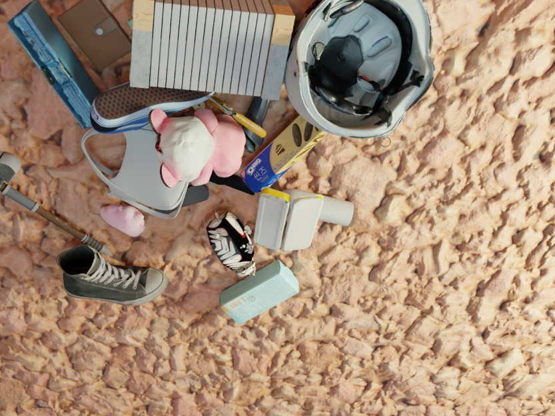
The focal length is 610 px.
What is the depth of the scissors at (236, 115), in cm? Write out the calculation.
Edges: (209, 98), (265, 135)
Physical size across the view ≈ 11.7 cm
Size in pixels = √((265 - 209)² + (135 - 98)²) = 67 px
Distance from the camera = focal length · physical size / size in pixels = 610 · 11.7 / 67 = 106.5 cm
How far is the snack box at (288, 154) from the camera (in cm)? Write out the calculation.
Edges: (249, 187), (313, 125)
Physical size across the view ≈ 17.2 cm
Size in pixels = √((313 - 249)² + (187 - 125)²) = 89 px
Distance from the camera = focal length · physical size / size in pixels = 610 · 17.2 / 89 = 117.9 cm
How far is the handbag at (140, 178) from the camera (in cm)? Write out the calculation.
Edges: (86, 130), (177, 214)
Physical size across the view ≈ 24.1 cm
Size in pixels = √((177 - 86)² + (214 - 130)²) = 124 px
Distance from the camera = focal length · physical size / size in pixels = 610 · 24.1 / 124 = 118.6 cm
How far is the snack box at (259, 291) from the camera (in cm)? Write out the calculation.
Edges: (223, 310), (293, 273)
Physical size across the view ≈ 18.1 cm
Size in pixels = √((293 - 223)² + (310 - 273)²) = 79 px
Distance from the camera = focal length · physical size / size in pixels = 610 · 18.1 / 79 = 139.8 cm
